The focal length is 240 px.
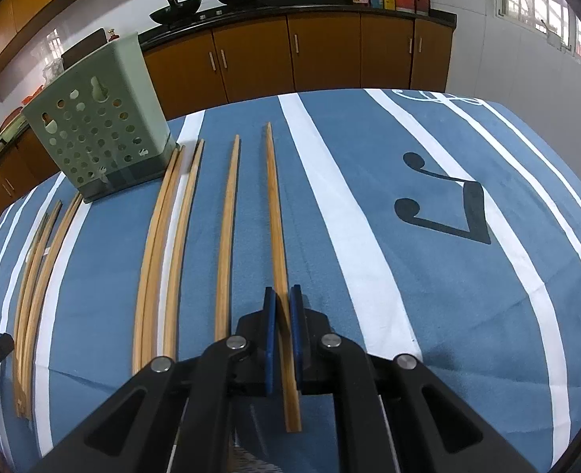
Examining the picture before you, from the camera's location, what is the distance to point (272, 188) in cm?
18.2

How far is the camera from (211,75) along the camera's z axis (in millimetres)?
1013

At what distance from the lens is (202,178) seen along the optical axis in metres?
0.202

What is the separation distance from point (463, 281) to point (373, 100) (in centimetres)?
26.6

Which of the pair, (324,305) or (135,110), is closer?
(324,305)

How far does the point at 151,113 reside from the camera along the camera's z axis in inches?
6.84

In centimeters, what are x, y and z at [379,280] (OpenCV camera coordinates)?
(5.1, 2.5, 13.2)

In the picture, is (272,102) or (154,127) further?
(272,102)

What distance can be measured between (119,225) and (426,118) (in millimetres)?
365

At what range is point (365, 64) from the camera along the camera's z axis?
1126 millimetres

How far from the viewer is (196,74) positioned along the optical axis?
983 millimetres

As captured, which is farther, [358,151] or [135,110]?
[358,151]

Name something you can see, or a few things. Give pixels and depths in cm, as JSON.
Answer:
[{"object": "green perforated utensil holder", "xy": [97, 122], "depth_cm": 14.6}]

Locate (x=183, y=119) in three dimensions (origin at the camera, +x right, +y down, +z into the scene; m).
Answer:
(-0.148, -0.163, 0.288)

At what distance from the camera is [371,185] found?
0.179m

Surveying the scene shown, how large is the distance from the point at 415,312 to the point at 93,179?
30.3 centimetres

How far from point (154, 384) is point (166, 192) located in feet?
0.566

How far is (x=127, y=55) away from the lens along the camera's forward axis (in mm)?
121
